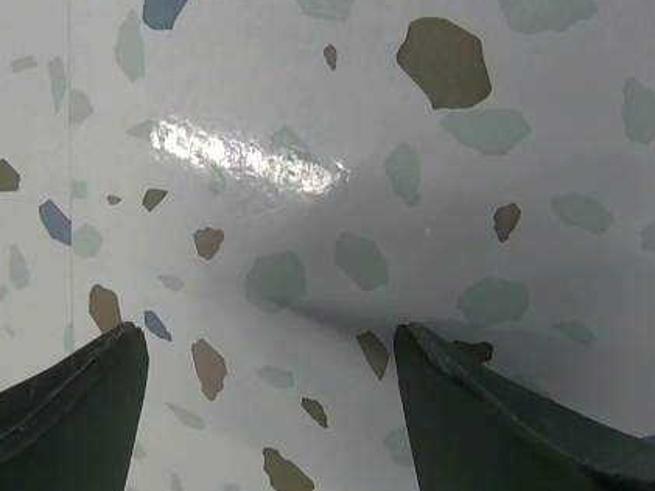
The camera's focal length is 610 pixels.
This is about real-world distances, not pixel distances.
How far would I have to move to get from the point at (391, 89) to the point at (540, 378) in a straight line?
Close to 7.4 cm.
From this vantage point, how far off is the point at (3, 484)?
Around 6.9 cm.
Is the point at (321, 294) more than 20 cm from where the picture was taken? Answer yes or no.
no
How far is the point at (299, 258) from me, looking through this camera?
Approximately 15.9 cm.
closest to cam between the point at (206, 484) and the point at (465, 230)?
I'd say the point at (465, 230).
